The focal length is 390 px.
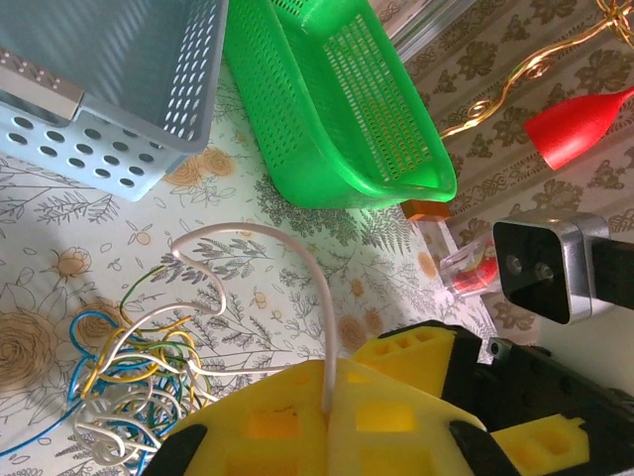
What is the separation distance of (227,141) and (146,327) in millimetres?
196

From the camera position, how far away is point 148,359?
0.205 m

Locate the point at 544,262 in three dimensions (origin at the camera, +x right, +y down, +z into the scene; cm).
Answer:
(9.0, 1.0, 15.4)

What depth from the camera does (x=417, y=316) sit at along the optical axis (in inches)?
18.34

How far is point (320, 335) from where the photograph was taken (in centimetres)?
33.9

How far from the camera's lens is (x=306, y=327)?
33.2 cm

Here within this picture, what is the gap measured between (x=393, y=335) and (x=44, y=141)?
218mm

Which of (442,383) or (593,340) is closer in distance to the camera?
(593,340)

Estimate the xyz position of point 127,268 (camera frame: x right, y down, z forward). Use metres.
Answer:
(-0.123, 0.019, 0.245)

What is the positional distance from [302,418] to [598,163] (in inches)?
26.41

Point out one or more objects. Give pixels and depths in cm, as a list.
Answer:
- knot (130, 381): 20.1 cm

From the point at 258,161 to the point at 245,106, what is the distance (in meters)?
0.061

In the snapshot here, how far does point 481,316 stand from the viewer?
0.598 metres

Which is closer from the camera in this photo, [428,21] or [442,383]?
[442,383]

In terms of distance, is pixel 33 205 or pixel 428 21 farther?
pixel 428 21

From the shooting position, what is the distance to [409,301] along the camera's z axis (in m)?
0.468

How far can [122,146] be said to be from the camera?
8.52 inches

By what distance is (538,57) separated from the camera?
0.477m
